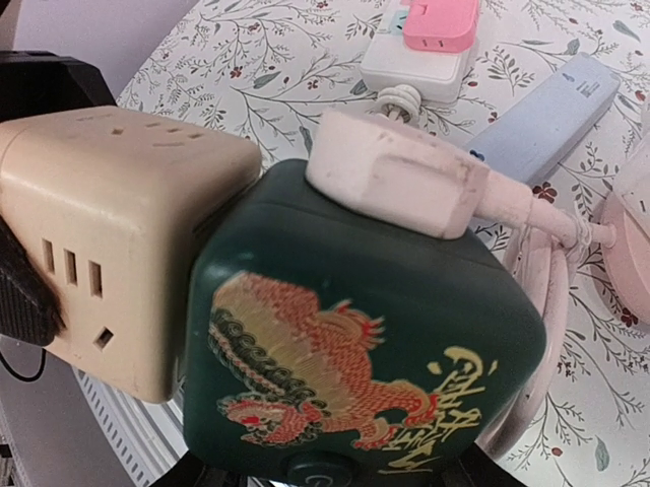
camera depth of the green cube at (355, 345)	44 millimeters
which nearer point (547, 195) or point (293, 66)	point (547, 195)
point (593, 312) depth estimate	175 millimeters
